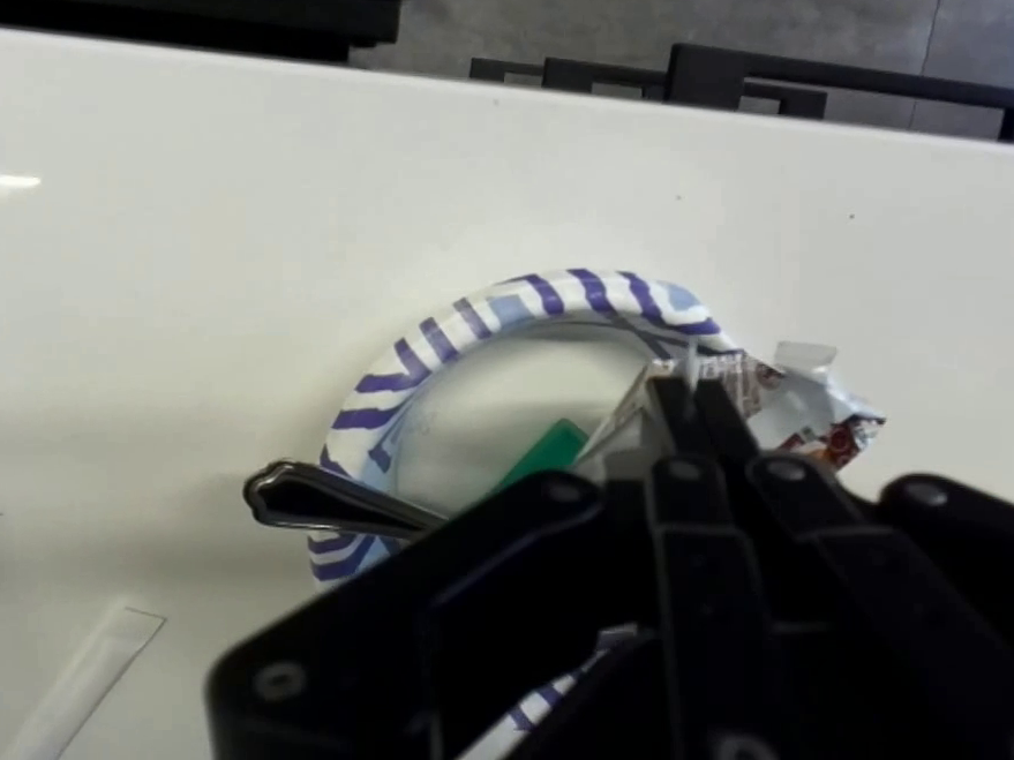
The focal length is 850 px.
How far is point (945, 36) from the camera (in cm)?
125.4
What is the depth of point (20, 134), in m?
0.222
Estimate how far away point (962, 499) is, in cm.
11.8
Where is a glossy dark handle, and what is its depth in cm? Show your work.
Location: (327, 501)
Edge pixels: (242, 489), (427, 510)
Size in the image = √((427 - 242)² + (510 - 489)²) = 186 px
Physical size ≈ 4.8 cm
Distance from the camera = focal length · physical size / size in the image = 850 · 4.8 / 186 = 21.9 cm
